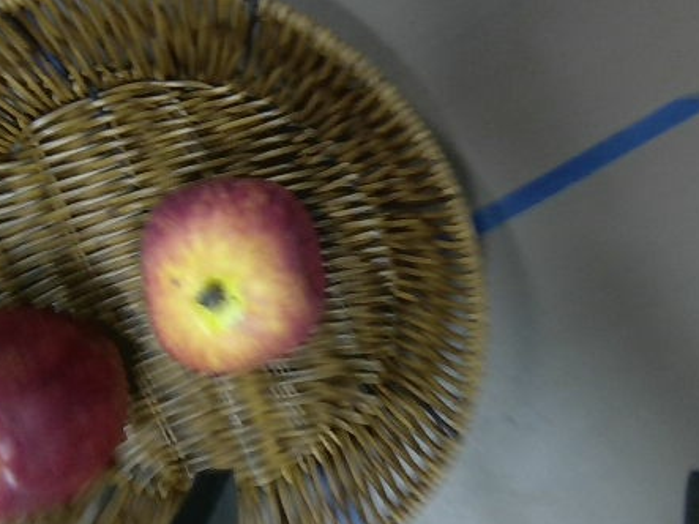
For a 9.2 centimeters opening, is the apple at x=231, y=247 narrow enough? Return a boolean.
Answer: True
